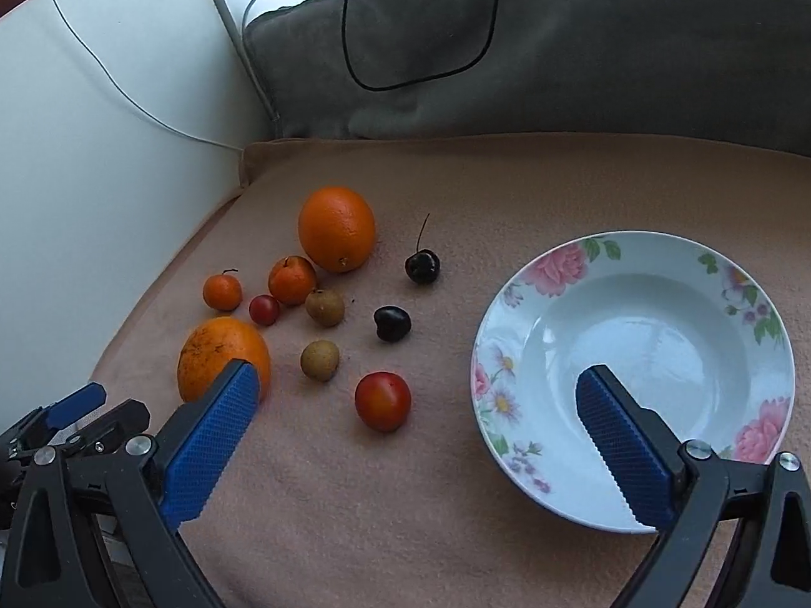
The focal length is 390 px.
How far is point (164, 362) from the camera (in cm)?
29.4
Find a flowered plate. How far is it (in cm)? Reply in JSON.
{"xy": [687, 331], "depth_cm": 18.4}
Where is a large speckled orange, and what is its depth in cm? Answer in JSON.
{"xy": [222, 339], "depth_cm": 22.6}
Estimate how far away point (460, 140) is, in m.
0.387
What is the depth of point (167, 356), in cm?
29.8
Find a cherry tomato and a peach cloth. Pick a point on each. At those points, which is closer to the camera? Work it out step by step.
Cherry tomato: at (381, 392), depth ≈ 19.8 cm
Peach cloth: at (368, 550), depth ≈ 15.3 cm
Depths: 15.3 < 19.8
Closer: peach cloth
